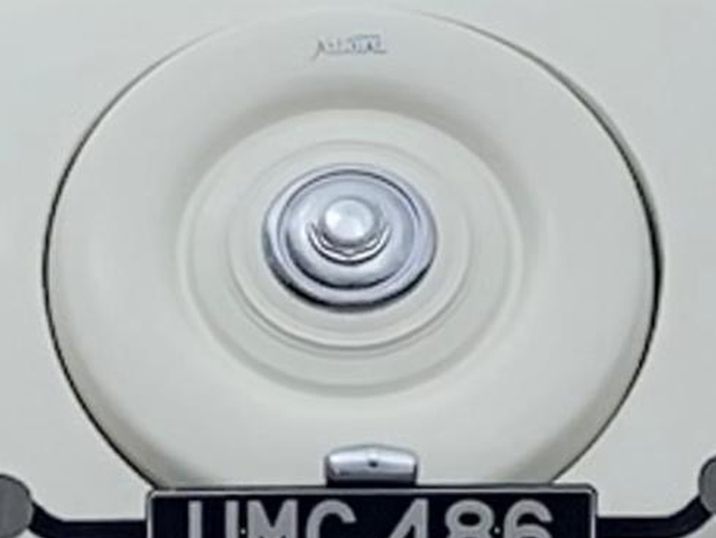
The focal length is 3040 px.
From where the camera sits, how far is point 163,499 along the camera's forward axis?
14.7ft

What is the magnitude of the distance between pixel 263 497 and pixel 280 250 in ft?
1.24

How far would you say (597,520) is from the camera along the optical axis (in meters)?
4.55

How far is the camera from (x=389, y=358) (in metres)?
4.58

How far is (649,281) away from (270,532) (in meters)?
0.70

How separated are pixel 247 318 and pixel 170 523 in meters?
0.33

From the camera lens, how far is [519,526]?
177 inches

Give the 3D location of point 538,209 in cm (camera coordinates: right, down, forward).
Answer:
(27, -9, 460)

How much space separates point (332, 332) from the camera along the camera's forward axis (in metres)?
4.57

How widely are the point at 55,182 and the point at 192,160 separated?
215 mm

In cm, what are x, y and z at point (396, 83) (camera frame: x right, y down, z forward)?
(6, -28, 467)

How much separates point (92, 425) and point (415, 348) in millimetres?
498

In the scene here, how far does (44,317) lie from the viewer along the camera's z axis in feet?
15.1

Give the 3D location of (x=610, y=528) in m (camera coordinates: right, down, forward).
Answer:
(0.38, 0.39, 4.56)

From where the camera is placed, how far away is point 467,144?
4659mm

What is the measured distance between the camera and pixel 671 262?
4.63 m

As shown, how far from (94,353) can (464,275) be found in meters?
0.57

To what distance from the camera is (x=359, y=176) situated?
4.62 meters
